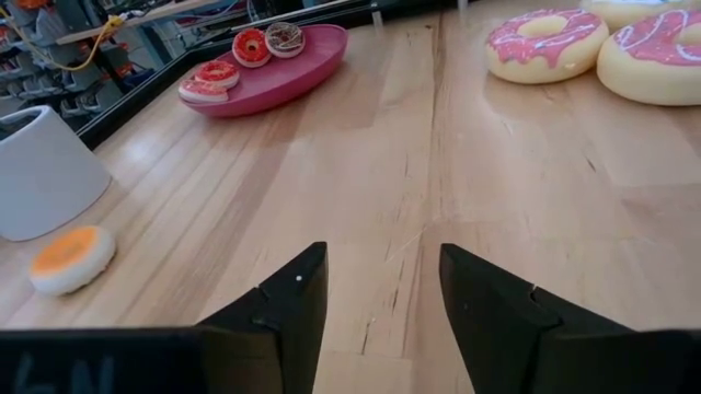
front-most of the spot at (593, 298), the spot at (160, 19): The spot at (593, 298)
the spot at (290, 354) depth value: 0.067 m
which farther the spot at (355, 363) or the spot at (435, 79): The spot at (435, 79)
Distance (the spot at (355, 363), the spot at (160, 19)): 2.167 m
